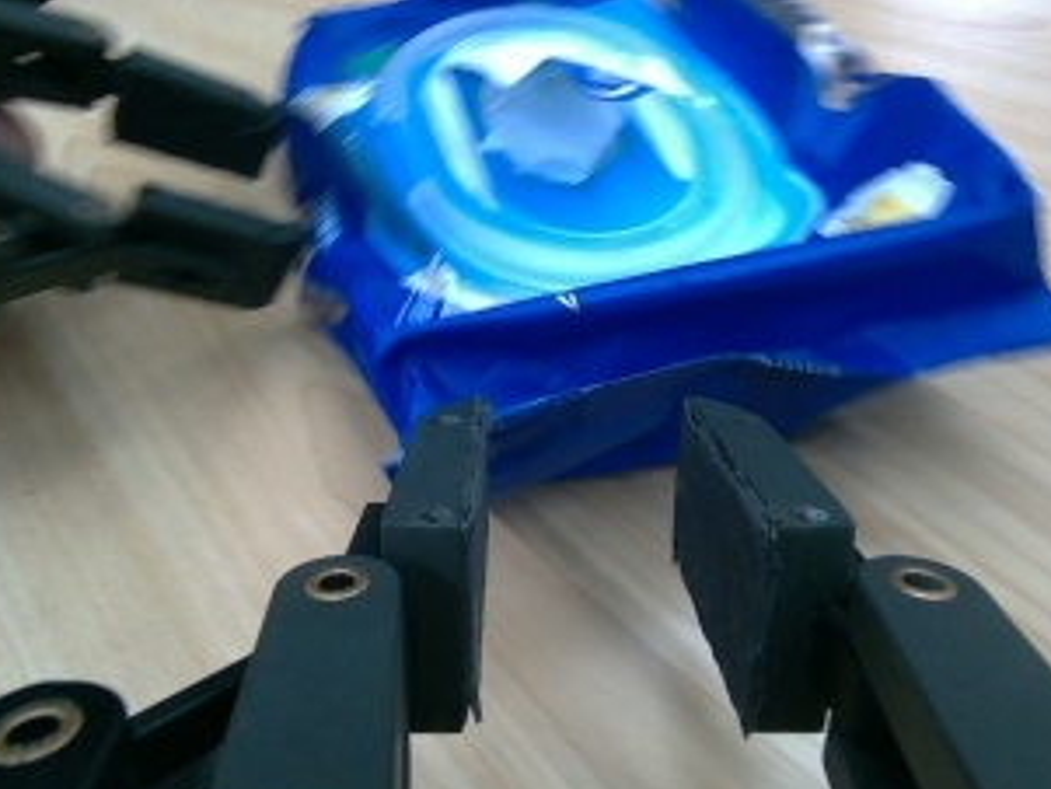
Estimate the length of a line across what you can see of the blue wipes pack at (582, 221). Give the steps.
Real size: about 14.2 cm
Edges: (309, 270), (1000, 148)
Apparent size = sqrt((1000 - 309)^2 + (270 - 148)^2) = 702 px
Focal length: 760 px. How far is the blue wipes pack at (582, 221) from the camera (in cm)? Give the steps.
Distance = focal length * real size / apparent size = 760 * 14.2 / 702 = 15.4 cm
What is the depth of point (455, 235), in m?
0.158
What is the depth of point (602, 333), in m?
0.132
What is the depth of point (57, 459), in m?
0.183
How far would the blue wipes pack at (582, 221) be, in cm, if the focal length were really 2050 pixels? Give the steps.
Distance = focal length * real size / apparent size = 2050 * 14.2 / 702 = 41.5 cm
